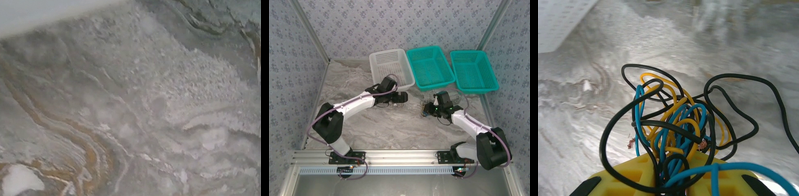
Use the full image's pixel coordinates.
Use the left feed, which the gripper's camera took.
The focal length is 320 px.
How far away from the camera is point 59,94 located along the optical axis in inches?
7.55

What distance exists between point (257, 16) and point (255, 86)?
2.24 inches

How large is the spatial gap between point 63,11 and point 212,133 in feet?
0.541

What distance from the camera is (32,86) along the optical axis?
18.7cm

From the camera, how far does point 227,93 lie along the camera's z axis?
237mm

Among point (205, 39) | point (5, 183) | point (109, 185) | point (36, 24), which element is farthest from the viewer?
point (205, 39)

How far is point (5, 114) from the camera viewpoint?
18.0 cm

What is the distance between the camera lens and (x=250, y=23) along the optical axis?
25.3 centimetres

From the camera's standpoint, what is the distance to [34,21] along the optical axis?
0.288 ft

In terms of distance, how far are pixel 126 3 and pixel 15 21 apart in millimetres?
139

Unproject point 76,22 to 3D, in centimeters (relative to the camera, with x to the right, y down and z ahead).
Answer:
(-3.3, -4.5, 20.1)

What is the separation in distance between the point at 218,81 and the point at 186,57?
3.1 cm

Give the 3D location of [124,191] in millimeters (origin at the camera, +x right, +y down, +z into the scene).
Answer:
(-4, 59, 198)

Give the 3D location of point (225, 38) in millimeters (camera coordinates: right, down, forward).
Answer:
(72, -44, 242)

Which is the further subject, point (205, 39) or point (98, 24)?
point (205, 39)

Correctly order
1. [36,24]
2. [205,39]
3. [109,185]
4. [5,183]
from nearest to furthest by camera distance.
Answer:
[36,24] → [5,183] → [109,185] → [205,39]

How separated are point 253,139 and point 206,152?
4.5 centimetres

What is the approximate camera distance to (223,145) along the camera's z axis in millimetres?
230

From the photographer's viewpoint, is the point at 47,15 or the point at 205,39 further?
the point at 205,39

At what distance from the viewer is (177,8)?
0.751ft

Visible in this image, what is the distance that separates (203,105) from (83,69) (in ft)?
0.288

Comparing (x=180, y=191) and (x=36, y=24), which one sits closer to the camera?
(x=36, y=24)

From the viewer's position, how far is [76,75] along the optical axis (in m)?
0.197
